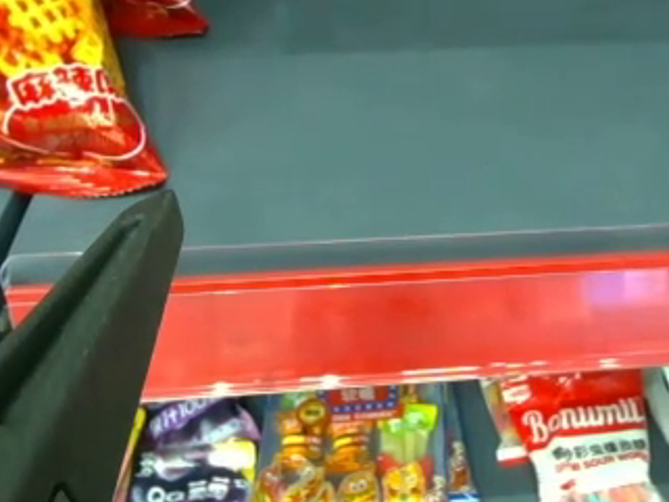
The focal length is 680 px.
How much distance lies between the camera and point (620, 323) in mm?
217

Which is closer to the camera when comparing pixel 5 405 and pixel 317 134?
pixel 5 405

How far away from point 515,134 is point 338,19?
12.1 cm

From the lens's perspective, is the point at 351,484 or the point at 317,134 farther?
the point at 351,484

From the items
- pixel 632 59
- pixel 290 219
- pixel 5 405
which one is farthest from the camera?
pixel 632 59

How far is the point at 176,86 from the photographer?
292 millimetres

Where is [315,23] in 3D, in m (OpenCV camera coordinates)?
(-0.008, -0.109, 0.327)

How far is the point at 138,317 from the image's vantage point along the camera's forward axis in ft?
0.352

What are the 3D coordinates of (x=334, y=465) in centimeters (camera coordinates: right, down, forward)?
(0.1, 18.4, 58.2)

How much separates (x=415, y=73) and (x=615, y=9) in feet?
0.397

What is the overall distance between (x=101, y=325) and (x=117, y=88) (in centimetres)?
16.8

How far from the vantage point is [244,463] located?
597mm

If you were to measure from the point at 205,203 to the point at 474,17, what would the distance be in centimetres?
17.4

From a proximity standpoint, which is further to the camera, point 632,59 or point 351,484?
point 351,484

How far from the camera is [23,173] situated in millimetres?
242

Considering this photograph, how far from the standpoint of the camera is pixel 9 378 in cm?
8.4

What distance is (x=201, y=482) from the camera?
59.2 cm

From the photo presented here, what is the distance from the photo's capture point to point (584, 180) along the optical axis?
0.235m

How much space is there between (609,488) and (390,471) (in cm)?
18.5

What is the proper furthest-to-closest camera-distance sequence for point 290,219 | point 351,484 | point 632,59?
point 351,484 → point 632,59 → point 290,219

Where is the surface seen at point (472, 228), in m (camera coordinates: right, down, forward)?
(0.045, -0.007, 0.218)

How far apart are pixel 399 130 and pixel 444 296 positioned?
3.14 inches

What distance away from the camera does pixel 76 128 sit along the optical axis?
23.1 centimetres
